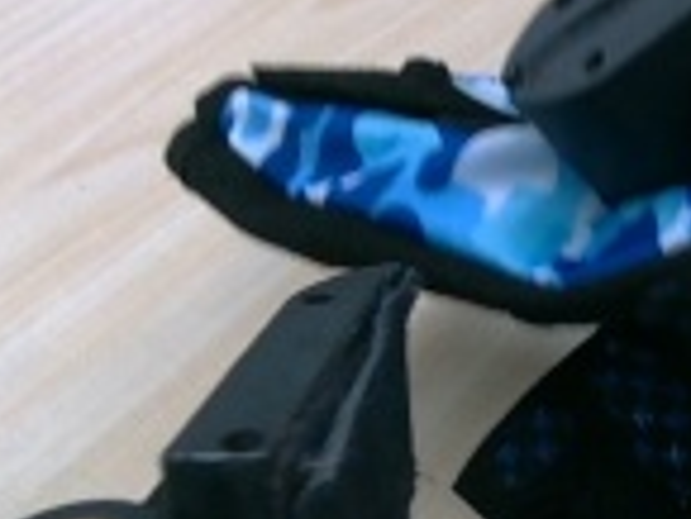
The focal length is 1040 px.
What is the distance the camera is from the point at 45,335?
240 millimetres

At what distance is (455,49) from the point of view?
0.28 meters

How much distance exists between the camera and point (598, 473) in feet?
0.59

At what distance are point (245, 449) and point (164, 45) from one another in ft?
0.80

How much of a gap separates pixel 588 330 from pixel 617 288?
10.0 cm

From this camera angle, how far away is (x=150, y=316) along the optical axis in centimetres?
23.9

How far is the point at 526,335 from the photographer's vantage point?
215mm

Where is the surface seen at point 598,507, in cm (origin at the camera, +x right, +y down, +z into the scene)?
(4.4, 4.4, 17.8)

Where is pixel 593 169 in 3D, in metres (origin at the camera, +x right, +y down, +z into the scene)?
(0.028, -0.010, 0.116)

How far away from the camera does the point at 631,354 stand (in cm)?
19.1

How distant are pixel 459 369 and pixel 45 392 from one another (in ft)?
0.27

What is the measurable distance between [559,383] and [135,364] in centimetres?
9.0

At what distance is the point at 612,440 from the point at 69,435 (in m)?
0.11

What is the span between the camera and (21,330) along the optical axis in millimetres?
243

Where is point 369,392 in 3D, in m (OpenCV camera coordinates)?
(0.002, 0.011, 0.087)

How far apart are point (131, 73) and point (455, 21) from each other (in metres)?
0.09

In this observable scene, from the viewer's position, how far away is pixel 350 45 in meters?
0.29

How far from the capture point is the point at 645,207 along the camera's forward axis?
11.6 centimetres
